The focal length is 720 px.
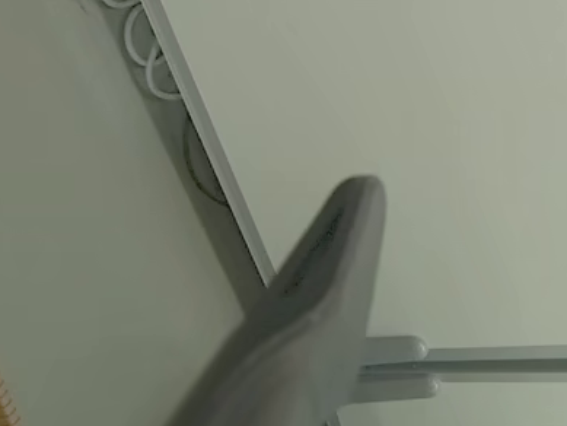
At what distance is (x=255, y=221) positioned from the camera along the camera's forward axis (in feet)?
2.938

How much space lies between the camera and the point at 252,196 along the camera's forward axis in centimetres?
87.2

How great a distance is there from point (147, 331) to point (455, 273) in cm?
33.3

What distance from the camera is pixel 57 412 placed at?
0.747 m

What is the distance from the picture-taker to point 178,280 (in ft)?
3.000

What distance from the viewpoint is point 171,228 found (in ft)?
2.956

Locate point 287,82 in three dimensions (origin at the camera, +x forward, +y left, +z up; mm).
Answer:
(759, -3, 133)

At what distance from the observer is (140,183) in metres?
0.857

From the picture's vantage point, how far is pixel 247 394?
7.5 cm

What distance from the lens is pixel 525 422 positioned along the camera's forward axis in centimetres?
98.4

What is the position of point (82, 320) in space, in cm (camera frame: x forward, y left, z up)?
(77.7, 17.7, -9.7)

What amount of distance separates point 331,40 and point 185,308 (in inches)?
14.85

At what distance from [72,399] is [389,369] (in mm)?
399

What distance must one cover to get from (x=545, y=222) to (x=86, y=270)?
0.456 m

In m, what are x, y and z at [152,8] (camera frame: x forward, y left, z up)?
(0.758, 0.123, 0.200)

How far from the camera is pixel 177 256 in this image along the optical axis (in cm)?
91.0
